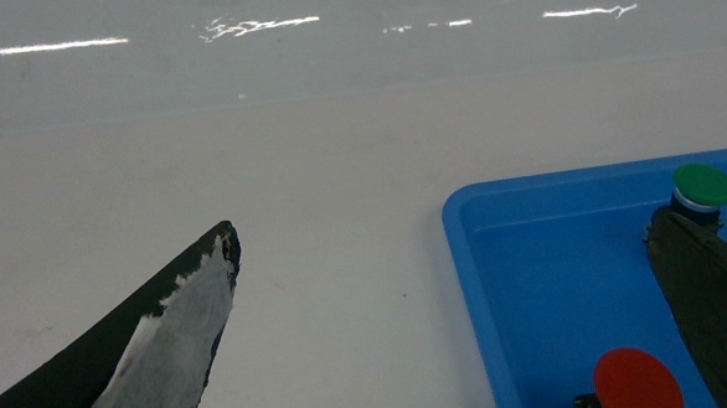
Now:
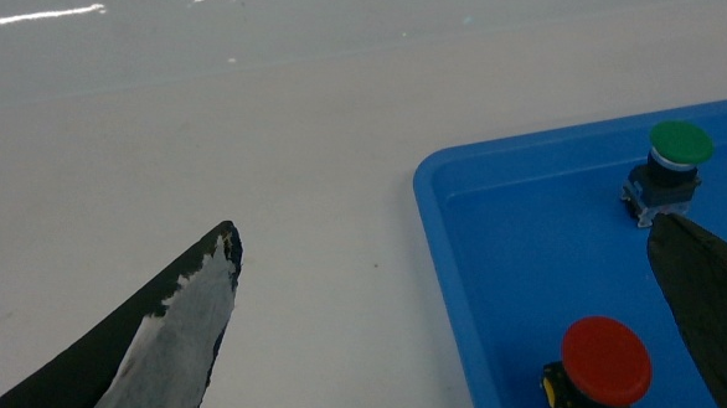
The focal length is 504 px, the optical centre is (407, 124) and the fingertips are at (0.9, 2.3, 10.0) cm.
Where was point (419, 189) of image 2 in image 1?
[448, 221]
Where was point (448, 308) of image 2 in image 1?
[478, 338]
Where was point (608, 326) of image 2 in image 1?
[639, 358]
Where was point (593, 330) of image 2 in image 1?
[625, 360]
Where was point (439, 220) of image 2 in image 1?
[468, 252]
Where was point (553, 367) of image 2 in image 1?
[584, 399]
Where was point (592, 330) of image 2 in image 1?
[623, 360]
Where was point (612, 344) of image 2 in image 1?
[644, 373]
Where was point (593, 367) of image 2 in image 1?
[627, 395]
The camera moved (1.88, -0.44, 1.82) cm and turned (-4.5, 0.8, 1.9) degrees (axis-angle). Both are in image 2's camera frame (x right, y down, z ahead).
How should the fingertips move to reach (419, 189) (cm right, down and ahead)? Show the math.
Match in image 1: (448, 221)
Lens distortion: small
Without the rotation = (448, 221) rotated by (4.5, -0.8, -1.9) degrees = (443, 179)
Parallax in x = 443 - 419 = 24 px
Pixels from centre = 443 - 407 = 36 px
Depth = (focal length · move right - pixels from centre · move ahead) / parallax = (504 · 1.88 - 36 · 1.82) / 24 = (947.52 - 65.52) / 24 = 882 / 24 = 36.8 cm
Right of the camera = (x - centre x) · depth / focal length = (419 - 407) · 36.8 / 504 = 0.9 cm
Down from the camera = (y - centre y) · depth / focal length = (189 - 124) · 36.8 / 504 = 4.7 cm
Offset = (right, down, depth) - fingertips = (0.9, 4.7, 36.8) - (0.9, 2.3, 10.0) = (0.0, 2.4, 26.8) cm
Between the fingers? no
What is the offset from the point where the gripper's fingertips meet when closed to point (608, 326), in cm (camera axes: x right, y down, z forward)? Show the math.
Match in image 1: (639, 358)
Lens distortion: small
Without the rotation = (639, 358) rotated by (4.5, -0.8, -1.9) degrees = (630, 303)
Parallax in y = 303 - 326 = -23 px
Pixels from centre = 303 - 124 = 179 px
Depth = (focal length · move down - pixels from centre · move ahead) / parallax = (504 · (-0.44) - 179 · 1.82) / (-23) = (-221.76 - 325.78) / (-23) = -547.54 / (-23) = 23.8 cm
Right of the camera = (x - centre x) · depth / focal length = (608 - 407) · 23.8 / 504 = 9.5 cm
Down from the camera = (y - centre y) · depth / focal length = (326 - 124) · 23.8 / 504 = 9.5 cm
Offset = (right, down, depth) - fingertips = (9.5, 9.5, 23.8) - (0.9, 2.3, 10.0) = (8.6, 7.2, 13.8) cm
Between the fingers? no
